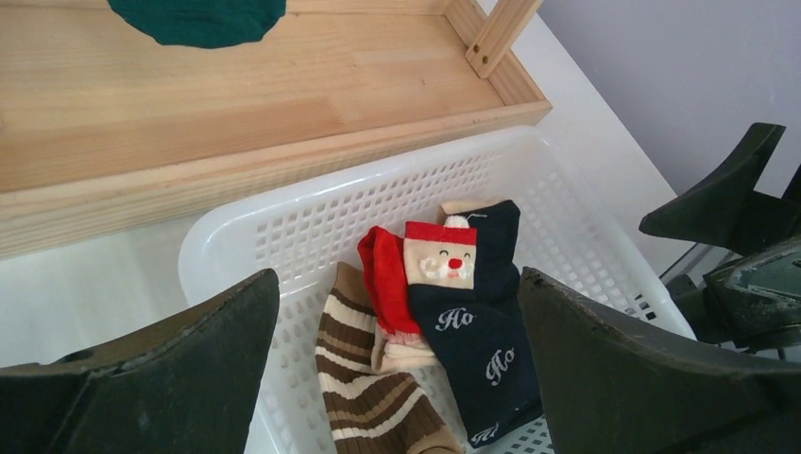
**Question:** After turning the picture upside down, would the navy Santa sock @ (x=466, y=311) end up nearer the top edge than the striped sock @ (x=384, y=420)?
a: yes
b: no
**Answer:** b

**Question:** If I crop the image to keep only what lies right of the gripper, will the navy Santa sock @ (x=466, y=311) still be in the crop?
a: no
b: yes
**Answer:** b

